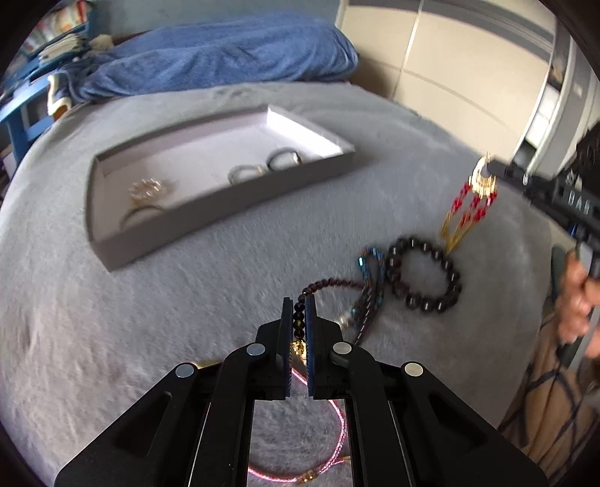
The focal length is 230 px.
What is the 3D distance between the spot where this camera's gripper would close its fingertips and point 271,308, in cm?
2.9

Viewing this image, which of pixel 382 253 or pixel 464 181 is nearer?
pixel 382 253

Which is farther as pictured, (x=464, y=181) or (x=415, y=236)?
(x=464, y=181)

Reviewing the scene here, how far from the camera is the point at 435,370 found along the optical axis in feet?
0.423

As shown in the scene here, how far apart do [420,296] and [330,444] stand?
0.128 meters

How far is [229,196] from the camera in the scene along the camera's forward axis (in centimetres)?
18.2

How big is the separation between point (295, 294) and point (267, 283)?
2.2 cm

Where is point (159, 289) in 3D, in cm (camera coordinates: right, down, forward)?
(-10.3, 3.0, 14.4)

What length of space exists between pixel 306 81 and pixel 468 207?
0.875m

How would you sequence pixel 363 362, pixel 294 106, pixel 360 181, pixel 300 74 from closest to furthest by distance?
pixel 363 362 → pixel 360 181 → pixel 294 106 → pixel 300 74

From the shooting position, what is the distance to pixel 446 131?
1.983 feet

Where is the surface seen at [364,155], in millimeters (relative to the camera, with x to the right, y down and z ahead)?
(103, -147, 338)

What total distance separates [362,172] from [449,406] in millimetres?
295

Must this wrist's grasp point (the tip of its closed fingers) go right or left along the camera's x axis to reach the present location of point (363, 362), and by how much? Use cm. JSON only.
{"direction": "right", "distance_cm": 2.2}

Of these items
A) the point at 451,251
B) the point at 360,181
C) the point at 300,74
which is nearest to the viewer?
the point at 451,251

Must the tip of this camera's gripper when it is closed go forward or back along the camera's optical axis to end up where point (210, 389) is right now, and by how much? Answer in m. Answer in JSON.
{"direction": "back", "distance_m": 0.069}

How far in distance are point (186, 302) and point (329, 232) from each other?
0.438 ft

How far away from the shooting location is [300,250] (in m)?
0.189

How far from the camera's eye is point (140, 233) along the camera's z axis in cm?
14.1

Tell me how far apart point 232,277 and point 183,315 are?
0.150ft

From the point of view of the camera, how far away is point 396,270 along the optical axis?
182 mm

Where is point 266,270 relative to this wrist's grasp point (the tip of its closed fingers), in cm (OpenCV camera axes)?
(-2.5, -1.8, 4.0)

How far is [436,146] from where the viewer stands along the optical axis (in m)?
0.474

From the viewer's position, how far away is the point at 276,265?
0.574ft

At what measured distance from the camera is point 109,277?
0.139 metres

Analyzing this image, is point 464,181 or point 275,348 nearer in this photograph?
point 275,348

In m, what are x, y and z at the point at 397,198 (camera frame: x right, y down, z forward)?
(0.121, -0.061, 0.267)
